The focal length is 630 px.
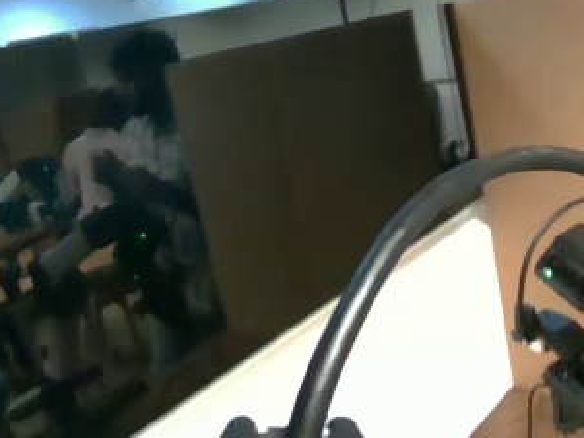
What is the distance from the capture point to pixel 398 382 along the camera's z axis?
0.99m

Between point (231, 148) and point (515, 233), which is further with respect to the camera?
point (515, 233)

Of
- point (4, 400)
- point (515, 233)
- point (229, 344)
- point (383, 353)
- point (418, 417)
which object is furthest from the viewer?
point (515, 233)

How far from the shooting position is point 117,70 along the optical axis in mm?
768

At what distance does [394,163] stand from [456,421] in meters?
0.48

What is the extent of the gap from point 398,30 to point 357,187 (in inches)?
12.05

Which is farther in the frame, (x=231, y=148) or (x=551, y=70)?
(x=551, y=70)

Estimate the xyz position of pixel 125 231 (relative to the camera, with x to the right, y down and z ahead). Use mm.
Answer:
(-205, 16, 777)

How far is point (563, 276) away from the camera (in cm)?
58.3

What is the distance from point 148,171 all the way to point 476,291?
673 mm

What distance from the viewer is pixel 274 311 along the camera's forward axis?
36.44 inches

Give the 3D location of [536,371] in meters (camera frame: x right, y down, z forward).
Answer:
(0.481, 0.300, 1.231)

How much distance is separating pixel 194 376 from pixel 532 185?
664mm

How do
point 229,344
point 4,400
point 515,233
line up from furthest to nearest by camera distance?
point 515,233 > point 229,344 > point 4,400

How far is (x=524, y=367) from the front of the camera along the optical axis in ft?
4.09

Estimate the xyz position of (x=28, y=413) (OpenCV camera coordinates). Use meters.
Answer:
(-0.292, 0.216, 0.693)

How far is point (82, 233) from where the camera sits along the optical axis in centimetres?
74.2

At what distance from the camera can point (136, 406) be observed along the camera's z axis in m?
0.78

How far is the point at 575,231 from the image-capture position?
0.59 m

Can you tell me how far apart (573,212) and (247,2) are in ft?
2.08

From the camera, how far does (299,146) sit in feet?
3.18

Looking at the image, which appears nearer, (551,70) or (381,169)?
(551,70)

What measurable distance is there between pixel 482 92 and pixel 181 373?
69.4 centimetres
